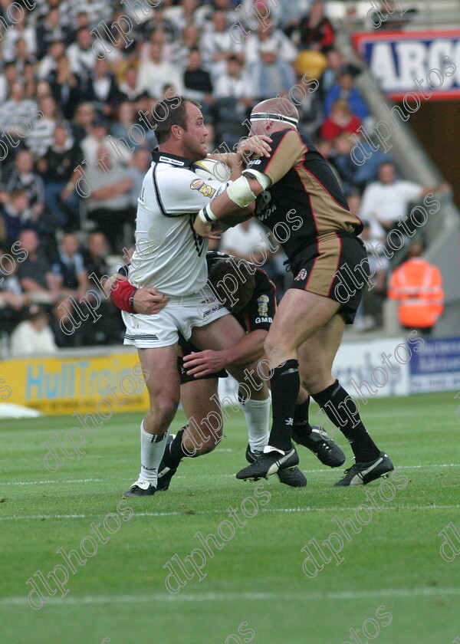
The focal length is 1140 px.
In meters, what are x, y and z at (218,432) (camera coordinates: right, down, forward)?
(-0.08, 0.77, 7.94)

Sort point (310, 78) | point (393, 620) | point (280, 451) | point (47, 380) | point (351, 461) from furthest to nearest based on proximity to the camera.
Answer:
point (310, 78) > point (47, 380) > point (351, 461) > point (280, 451) > point (393, 620)

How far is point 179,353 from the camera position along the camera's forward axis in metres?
7.86

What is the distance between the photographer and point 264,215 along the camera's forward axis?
751 cm

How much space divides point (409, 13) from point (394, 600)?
2013 centimetres

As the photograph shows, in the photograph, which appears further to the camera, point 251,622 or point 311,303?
point 311,303

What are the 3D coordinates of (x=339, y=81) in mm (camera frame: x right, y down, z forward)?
(2026, -4456, 21125)

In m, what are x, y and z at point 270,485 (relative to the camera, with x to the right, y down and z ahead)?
(0.28, 1.15, 8.03)

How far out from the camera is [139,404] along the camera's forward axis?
18.4 m

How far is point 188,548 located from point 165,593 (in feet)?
2.78

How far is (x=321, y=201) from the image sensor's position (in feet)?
24.0

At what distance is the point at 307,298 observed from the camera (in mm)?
7168

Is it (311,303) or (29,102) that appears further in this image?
(29,102)

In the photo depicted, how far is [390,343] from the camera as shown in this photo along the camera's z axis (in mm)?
19141

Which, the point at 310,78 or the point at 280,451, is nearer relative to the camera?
the point at 280,451

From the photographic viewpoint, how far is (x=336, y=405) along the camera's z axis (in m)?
7.32

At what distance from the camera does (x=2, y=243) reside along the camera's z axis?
1803cm

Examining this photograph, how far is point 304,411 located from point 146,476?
1.20 meters

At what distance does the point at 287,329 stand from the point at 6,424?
10260 mm

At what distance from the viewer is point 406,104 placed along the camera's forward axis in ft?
75.6

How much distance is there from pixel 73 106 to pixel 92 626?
16340 millimetres

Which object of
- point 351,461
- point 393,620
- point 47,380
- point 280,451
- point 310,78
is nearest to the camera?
point 393,620

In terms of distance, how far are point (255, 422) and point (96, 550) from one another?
271 cm
